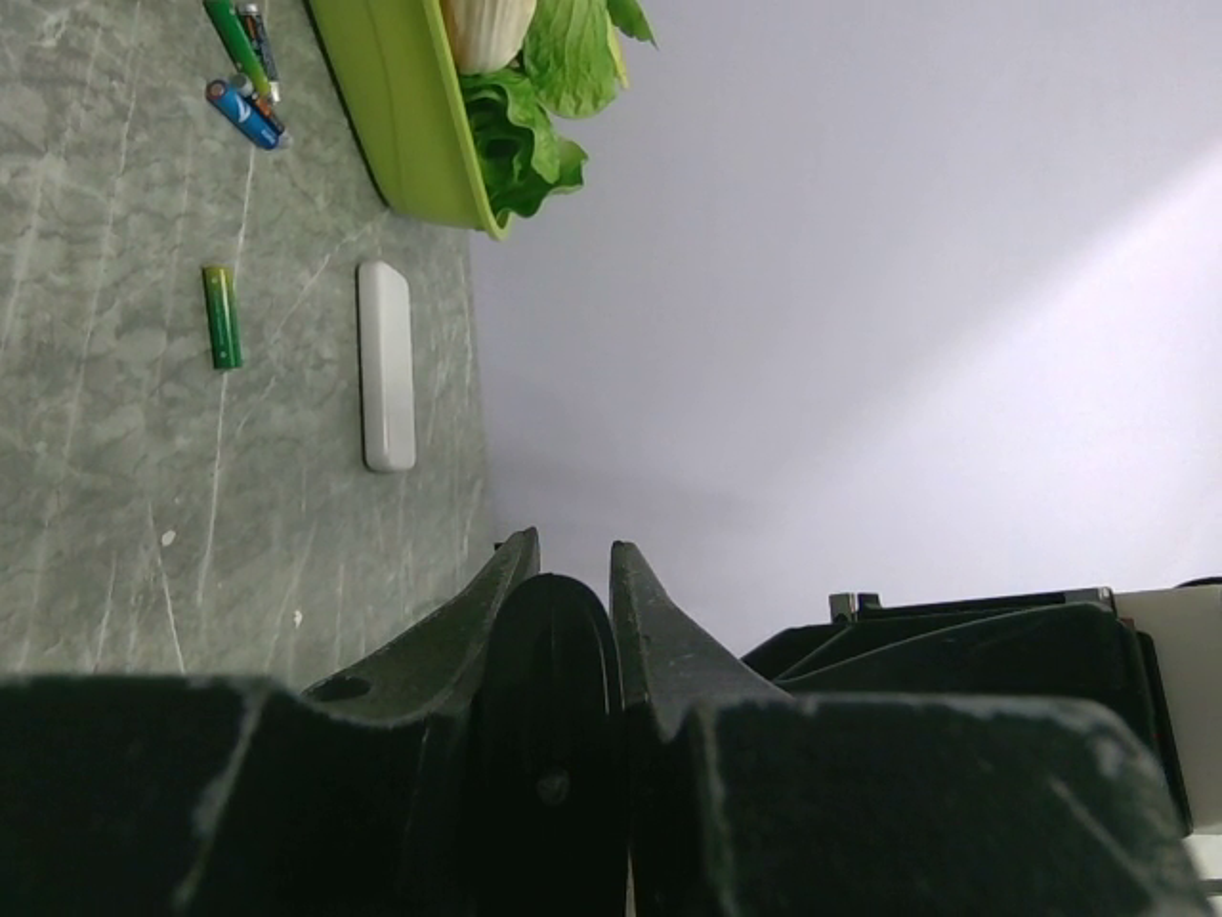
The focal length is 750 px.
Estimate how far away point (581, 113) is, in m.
0.554
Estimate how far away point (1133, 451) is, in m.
0.784
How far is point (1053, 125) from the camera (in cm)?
73.8
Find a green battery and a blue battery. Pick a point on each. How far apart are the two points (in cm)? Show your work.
Green battery: at (218, 281), depth ≈ 31.3 cm
Blue battery: at (222, 96), depth ≈ 32.1 cm
Difference across the image ≈ 8.3 cm
Depth difference = 32.1 - 31.3 = 0.8 cm
Straight-line distance = sqrt(difference across the image^2 + depth difference^2) = sqrt(8.3^2 + 0.8^2) = 8.3 cm
